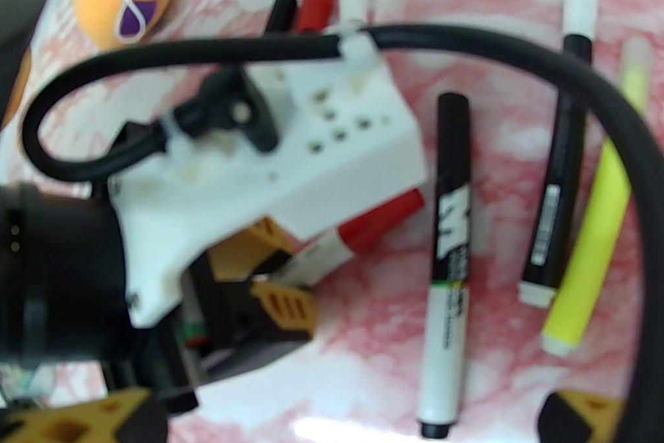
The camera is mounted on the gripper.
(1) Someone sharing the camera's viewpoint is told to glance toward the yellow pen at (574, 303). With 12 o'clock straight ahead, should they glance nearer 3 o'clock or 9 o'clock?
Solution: 3 o'clock
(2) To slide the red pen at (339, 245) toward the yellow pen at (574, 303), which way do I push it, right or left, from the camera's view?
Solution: right
